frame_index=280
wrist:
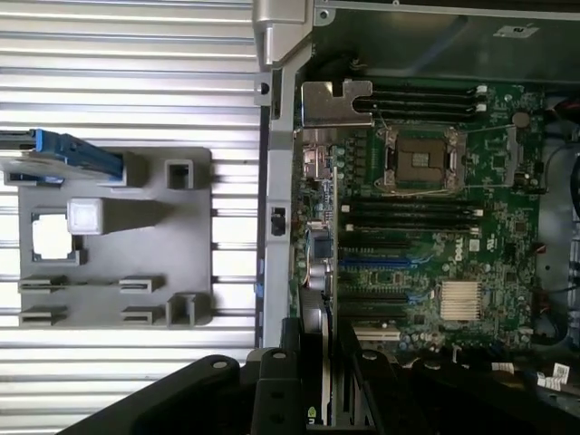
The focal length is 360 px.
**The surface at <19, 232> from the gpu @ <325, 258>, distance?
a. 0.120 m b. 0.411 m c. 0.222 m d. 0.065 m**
b.

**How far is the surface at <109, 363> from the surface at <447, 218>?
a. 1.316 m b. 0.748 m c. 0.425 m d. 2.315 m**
c.

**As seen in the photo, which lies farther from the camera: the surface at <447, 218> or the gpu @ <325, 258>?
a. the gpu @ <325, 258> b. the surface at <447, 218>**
b.

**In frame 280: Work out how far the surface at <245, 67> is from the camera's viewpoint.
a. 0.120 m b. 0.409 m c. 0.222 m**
b.

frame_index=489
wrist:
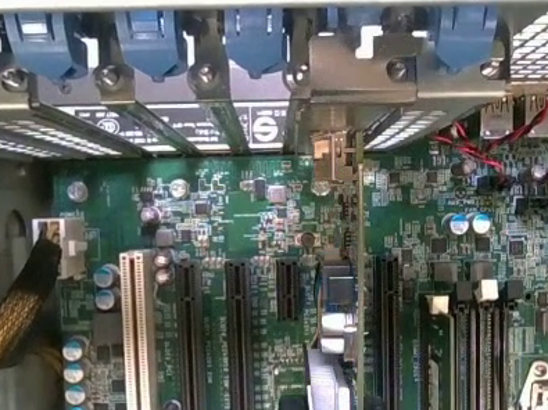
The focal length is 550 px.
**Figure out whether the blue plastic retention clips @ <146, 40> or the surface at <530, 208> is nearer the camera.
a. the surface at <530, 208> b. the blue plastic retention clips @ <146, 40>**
b.

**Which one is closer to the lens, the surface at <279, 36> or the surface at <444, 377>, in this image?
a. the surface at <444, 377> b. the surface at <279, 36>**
b.

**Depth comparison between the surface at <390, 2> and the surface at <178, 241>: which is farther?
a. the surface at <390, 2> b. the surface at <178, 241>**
b.

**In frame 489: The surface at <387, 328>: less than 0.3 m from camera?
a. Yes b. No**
a.

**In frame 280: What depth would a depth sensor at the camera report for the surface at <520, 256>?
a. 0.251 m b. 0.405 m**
b.

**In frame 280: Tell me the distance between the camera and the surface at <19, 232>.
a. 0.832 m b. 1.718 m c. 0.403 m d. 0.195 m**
c.

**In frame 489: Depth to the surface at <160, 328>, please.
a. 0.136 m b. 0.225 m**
b.

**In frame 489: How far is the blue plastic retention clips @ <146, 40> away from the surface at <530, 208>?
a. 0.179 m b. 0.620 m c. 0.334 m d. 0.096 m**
a.

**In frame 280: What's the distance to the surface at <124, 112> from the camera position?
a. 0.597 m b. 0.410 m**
b.

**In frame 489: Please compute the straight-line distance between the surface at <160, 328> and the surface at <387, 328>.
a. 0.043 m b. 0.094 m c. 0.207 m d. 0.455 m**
b.

